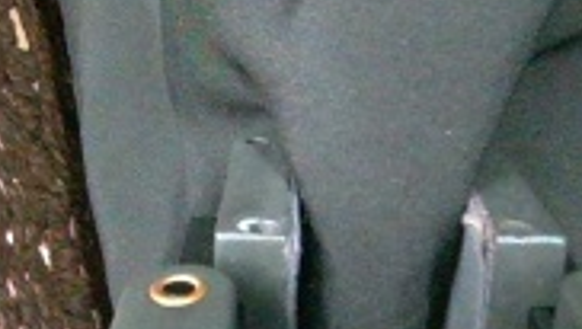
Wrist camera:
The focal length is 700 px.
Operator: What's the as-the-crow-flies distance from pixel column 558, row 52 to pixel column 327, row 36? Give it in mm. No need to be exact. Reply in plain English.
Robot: Straight-line distance, pixel column 558, row 52 to pixel column 327, row 36: 44 millimeters.
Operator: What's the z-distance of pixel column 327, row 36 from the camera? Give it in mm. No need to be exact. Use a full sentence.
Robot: Looking through the camera, pixel column 327, row 36 is about 78 millimeters away.
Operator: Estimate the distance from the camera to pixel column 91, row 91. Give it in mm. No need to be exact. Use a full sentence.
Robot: In this image, the depth of pixel column 91, row 91 is roughly 161 millimeters.
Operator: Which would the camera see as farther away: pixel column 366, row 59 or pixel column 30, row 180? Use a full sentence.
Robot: Of pixel column 366, row 59 and pixel column 30, row 180, the one sitting further away is pixel column 30, row 180.
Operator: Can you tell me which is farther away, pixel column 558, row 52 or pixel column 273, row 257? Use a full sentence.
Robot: Comparing how far pixel column 558, row 52 and pixel column 273, row 257 are from the camera, the farther is pixel column 558, row 52.
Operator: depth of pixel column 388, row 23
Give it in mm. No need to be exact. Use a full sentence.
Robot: Looking through the camera, pixel column 388, row 23 is about 77 millimeters away.
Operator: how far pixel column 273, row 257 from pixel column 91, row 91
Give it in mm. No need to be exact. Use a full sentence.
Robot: The distance of pixel column 273, row 257 from pixel column 91, row 91 is about 101 millimeters.
